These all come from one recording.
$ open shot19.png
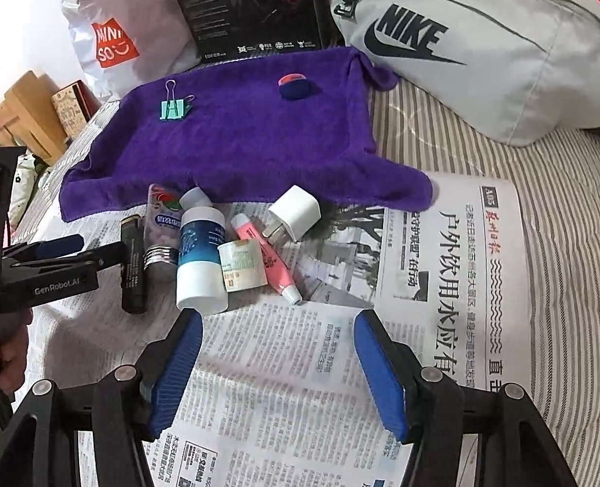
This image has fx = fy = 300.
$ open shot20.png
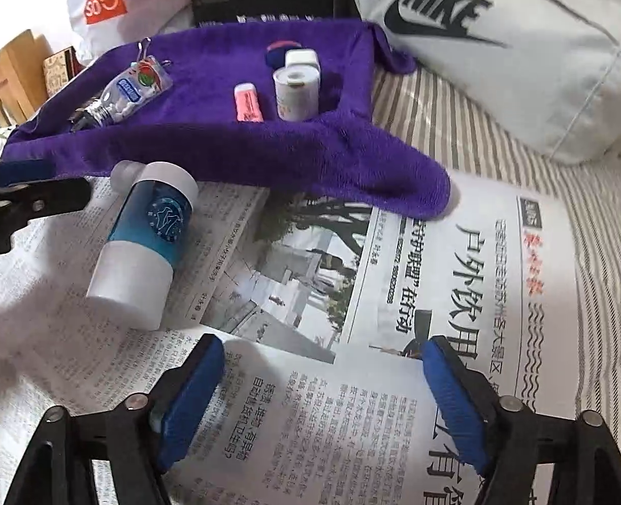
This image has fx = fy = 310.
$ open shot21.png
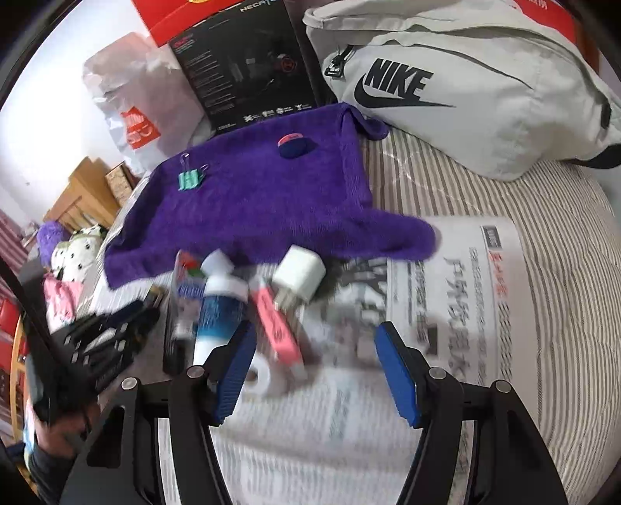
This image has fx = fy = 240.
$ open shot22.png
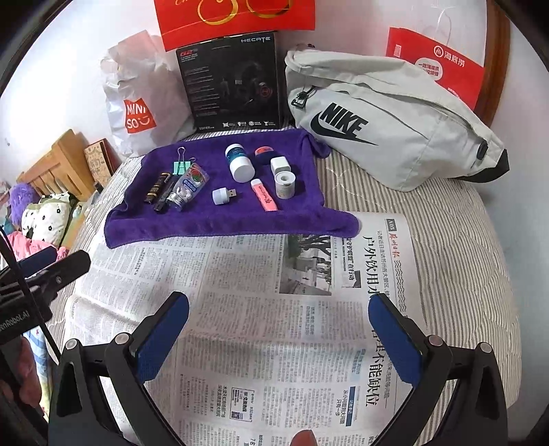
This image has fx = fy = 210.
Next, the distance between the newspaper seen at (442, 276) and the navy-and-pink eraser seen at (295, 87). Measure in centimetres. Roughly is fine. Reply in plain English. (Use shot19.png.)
About 25 centimeters apart.
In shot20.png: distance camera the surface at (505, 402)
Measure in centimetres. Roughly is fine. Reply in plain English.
I'd say 7 centimeters.
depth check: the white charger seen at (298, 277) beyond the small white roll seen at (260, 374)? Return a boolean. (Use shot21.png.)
True
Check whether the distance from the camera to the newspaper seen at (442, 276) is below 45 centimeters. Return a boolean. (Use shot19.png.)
True
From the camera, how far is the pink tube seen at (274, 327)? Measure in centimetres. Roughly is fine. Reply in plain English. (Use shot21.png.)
The depth is 16 centimeters.
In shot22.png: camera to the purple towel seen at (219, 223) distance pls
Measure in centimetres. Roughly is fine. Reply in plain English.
The purple towel seen at (219, 223) sits about 27 centimeters away.
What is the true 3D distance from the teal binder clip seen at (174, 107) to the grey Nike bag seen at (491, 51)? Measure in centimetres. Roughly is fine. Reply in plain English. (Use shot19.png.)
roughly 37 centimeters
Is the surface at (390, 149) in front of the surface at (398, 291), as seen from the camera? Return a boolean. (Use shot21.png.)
False
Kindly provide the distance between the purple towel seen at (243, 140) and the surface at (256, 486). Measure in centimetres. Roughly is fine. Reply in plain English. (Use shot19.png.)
30 centimeters
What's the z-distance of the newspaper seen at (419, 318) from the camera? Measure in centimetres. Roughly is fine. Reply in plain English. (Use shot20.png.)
It's roughly 12 centimeters from the lens.
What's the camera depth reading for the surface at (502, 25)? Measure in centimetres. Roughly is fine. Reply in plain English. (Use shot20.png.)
The camera is 15 centimeters from the surface at (502, 25).
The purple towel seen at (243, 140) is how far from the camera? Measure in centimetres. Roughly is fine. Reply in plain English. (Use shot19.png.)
Depth: 29 centimeters.
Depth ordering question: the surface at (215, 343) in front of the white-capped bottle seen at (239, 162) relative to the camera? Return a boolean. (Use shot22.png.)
True
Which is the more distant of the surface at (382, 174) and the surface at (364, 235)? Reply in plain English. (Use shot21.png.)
The surface at (382, 174) is more distant.
